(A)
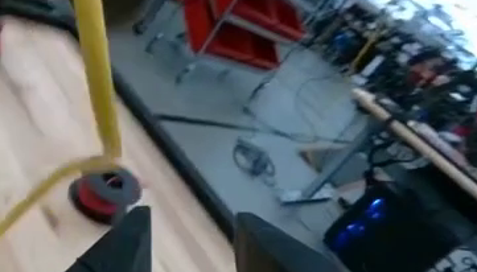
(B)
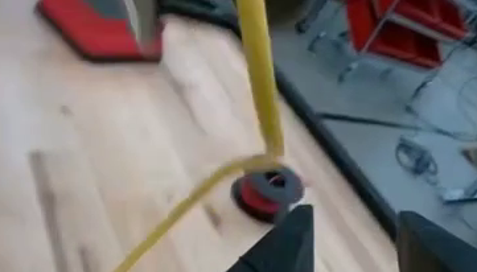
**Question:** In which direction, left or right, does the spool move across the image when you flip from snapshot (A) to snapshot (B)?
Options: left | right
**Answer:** right

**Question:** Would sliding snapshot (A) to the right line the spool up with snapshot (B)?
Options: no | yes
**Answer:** yes

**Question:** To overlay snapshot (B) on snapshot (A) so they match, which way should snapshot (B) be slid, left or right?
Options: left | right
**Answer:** left

